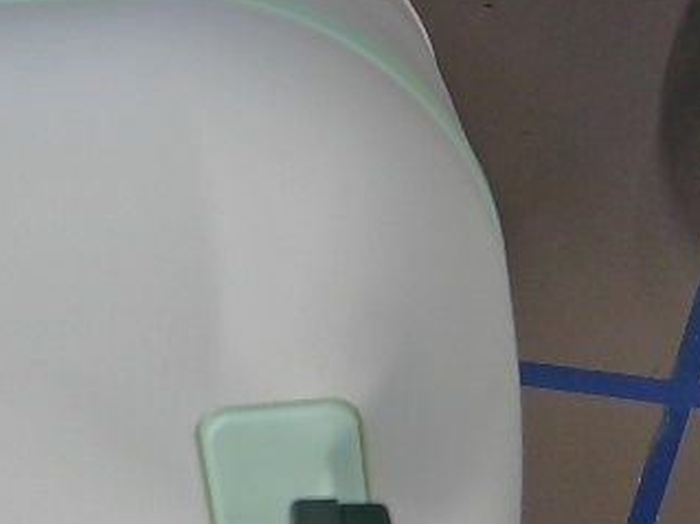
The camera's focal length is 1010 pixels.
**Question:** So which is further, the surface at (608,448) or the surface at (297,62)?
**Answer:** the surface at (608,448)

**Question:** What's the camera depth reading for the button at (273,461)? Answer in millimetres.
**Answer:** 161mm

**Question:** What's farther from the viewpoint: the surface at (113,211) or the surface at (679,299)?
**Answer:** the surface at (679,299)

